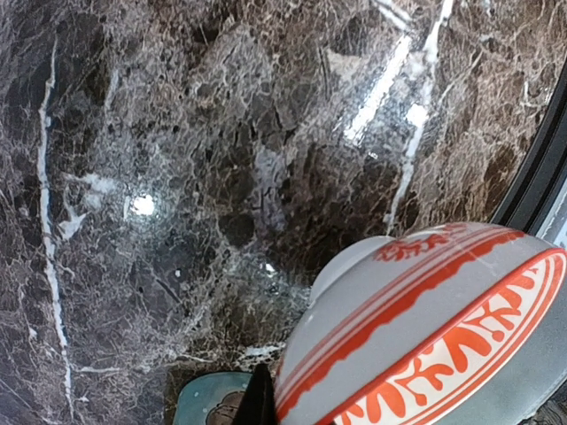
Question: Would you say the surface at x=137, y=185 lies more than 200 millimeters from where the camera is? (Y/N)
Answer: N

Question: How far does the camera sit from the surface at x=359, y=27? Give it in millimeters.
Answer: about 108 millimeters

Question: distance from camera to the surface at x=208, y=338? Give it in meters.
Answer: about 0.157 meters

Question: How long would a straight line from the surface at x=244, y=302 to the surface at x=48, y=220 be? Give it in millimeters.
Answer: about 109 millimeters

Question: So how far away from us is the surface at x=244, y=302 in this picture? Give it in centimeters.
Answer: about 15.0 centimeters

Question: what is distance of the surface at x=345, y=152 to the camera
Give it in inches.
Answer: about 5.0 inches

